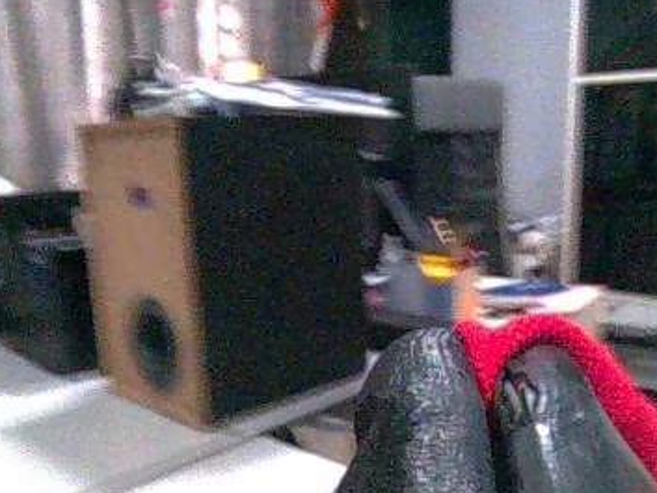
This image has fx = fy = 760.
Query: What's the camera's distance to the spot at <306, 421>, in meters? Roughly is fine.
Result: Maybe 0.90 meters.
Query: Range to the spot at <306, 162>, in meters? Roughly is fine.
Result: Depth: 0.88 meters.
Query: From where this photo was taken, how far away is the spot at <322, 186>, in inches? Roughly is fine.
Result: I'd say 35 inches.
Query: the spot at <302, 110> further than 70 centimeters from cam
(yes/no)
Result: Yes.
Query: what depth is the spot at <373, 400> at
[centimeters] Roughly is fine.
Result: Maybe 8 centimeters.
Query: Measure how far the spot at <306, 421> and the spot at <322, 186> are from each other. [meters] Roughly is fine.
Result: It's about 0.28 meters.
